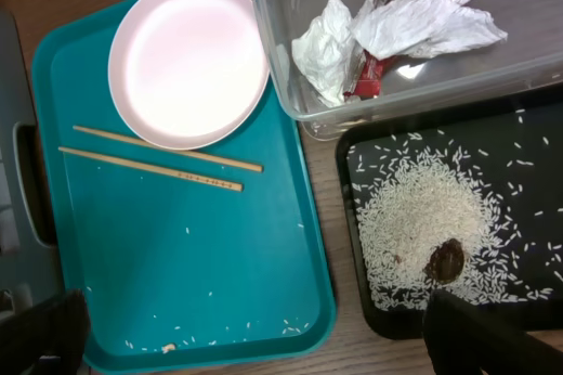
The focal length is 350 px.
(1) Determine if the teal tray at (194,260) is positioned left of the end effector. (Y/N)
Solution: Y
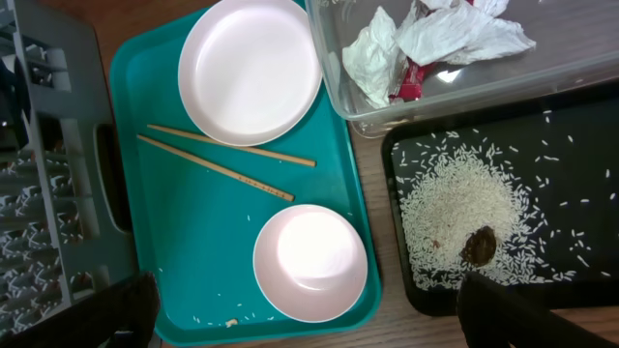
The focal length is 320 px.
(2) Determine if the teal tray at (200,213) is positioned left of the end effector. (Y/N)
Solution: Y
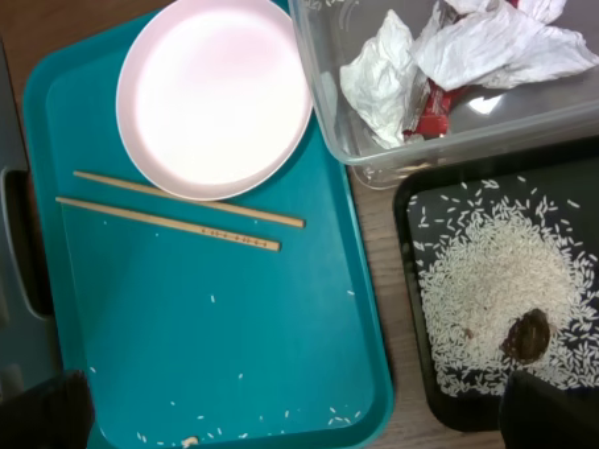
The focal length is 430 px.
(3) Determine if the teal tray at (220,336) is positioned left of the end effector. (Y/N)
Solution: Y
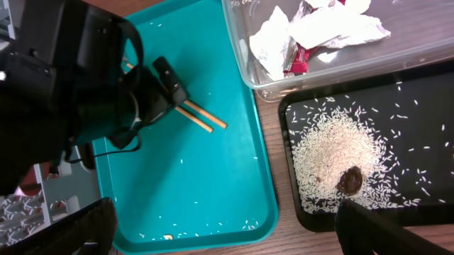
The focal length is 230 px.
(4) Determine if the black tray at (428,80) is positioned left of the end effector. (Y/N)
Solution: N
